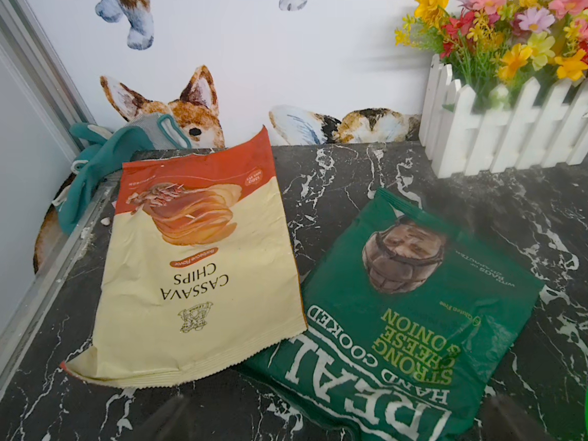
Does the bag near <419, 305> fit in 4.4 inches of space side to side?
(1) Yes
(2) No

(2) No

